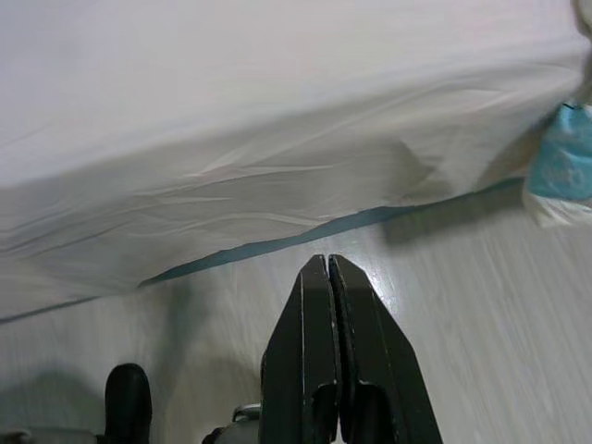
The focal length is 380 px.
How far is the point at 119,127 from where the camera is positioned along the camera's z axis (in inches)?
10.11

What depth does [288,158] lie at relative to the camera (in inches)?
11.50

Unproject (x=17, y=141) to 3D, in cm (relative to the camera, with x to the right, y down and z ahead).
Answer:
(-19.0, -5.2, 25.3)

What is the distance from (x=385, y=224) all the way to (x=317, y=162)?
0.421 meters

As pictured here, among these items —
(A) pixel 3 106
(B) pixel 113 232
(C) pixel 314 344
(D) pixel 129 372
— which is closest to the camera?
(C) pixel 314 344

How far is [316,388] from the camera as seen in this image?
0.065 m

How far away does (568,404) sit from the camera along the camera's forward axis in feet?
2.071

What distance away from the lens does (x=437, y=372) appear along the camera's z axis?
2.052 feet

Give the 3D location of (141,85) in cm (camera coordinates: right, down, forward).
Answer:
(-11.0, -9.4, 26.4)

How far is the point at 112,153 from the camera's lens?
0.833ft

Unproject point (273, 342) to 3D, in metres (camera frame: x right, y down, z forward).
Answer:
(-0.004, 0.025, 0.075)

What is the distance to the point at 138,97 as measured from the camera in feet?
0.859

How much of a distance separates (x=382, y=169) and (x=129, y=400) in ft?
1.759

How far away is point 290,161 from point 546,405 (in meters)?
0.653

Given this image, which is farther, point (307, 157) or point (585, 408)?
point (585, 408)

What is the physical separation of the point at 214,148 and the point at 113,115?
7.2 cm

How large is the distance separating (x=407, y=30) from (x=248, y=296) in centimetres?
50.1

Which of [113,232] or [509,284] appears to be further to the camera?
[509,284]

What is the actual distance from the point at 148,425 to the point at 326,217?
0.468 meters

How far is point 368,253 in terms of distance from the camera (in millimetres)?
677

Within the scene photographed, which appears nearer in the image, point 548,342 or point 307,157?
point 307,157

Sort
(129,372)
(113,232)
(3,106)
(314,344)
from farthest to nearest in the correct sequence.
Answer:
(129,372) → (113,232) → (3,106) → (314,344)

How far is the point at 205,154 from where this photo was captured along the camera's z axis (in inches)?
10.54
